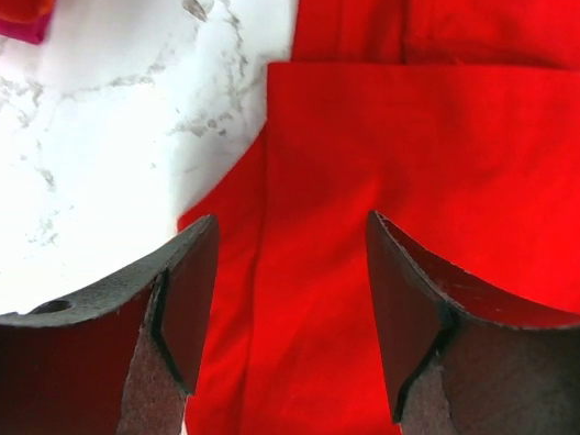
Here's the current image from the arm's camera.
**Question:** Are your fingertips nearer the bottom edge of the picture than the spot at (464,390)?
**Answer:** No.

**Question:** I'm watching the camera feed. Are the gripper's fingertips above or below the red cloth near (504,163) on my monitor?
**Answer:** In the 2D image, the gripper's fingertips are below the red cloth near (504,163).

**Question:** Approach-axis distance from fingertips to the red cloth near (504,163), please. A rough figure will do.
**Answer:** About 3 cm.

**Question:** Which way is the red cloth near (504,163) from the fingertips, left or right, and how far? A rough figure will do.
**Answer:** 9 cm to the right to line up with the red cloth near (504,163).

